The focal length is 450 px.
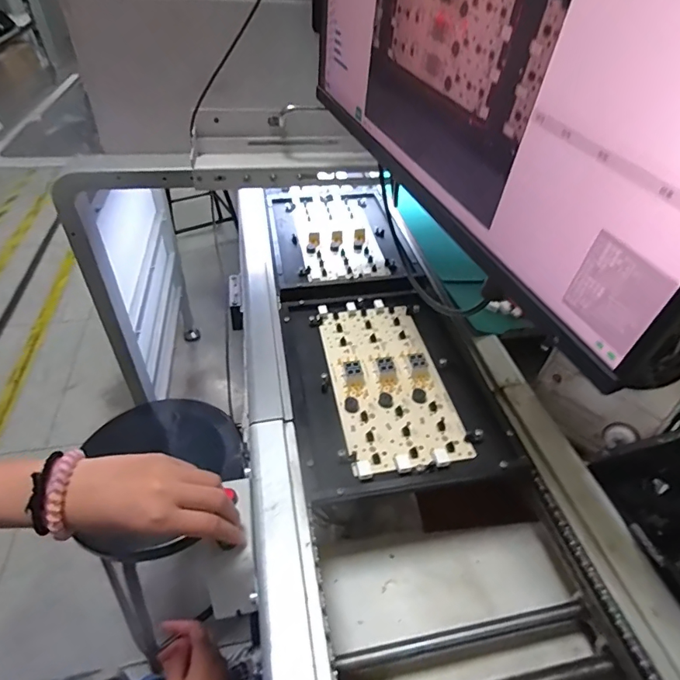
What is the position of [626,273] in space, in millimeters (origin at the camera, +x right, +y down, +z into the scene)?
(162, -38, 254)

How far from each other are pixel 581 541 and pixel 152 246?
3.685 ft

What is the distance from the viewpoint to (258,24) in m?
0.592

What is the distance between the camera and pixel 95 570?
1066 mm

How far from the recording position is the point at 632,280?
25.1 cm

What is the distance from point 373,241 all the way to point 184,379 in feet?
3.323

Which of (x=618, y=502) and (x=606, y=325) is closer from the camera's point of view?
(x=606, y=325)

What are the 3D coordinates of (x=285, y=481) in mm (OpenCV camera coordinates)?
(-54, 141, 445)

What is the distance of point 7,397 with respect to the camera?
1.577 metres

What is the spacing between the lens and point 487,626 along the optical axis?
421mm

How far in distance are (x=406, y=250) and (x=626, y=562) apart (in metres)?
0.506

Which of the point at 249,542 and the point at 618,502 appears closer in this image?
the point at 249,542

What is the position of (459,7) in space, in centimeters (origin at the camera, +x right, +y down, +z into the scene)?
(8.7, -24.4, 32.9)

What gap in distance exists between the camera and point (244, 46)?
60.9 cm

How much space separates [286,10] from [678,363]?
2.108 feet

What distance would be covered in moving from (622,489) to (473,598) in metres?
0.198

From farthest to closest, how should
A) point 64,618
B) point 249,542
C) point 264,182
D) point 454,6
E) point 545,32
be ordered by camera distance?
point 64,618, point 264,182, point 249,542, point 454,6, point 545,32

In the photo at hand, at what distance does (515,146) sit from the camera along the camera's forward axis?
1.019 feet

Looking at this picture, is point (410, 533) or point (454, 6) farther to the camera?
point (410, 533)

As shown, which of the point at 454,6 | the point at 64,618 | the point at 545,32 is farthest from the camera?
the point at 64,618

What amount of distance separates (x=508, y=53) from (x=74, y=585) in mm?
1303

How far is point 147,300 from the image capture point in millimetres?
1078

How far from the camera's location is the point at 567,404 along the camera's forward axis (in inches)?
21.96
